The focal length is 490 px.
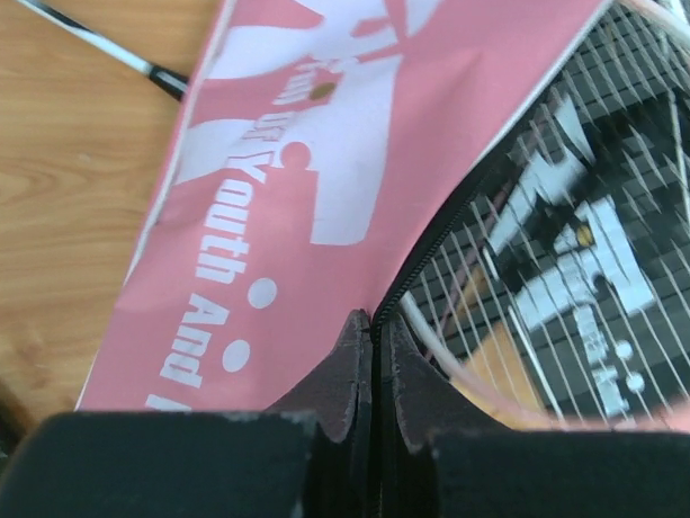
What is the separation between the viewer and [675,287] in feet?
1.112

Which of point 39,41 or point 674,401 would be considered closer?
point 39,41

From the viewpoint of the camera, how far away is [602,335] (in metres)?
0.330

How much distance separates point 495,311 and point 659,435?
0.996 ft

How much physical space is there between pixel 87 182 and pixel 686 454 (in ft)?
1.025

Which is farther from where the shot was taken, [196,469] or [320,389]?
[320,389]

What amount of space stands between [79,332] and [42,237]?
0.188 ft

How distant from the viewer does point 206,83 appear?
0.293 metres

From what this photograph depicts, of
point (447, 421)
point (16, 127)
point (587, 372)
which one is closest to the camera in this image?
point (447, 421)

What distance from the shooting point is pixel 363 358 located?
0.104 m

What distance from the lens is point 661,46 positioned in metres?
0.345

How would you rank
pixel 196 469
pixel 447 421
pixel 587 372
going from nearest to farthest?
pixel 196 469
pixel 447 421
pixel 587 372

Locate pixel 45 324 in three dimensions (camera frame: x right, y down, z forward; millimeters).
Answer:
(-167, 37, 283)

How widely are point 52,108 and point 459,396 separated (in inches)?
11.56

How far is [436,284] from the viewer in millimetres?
319

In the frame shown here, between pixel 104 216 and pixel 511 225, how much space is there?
25.1 cm

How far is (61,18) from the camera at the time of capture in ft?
0.917

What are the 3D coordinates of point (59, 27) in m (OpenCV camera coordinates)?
(-0.160, -0.130, 0.285)

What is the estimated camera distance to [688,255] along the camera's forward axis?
342 millimetres

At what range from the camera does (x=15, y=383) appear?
0.280m

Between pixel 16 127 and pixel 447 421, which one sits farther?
pixel 16 127

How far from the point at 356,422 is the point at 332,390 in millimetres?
15

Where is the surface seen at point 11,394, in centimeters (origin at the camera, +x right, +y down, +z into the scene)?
(-18.3, 7.5, 27.9)
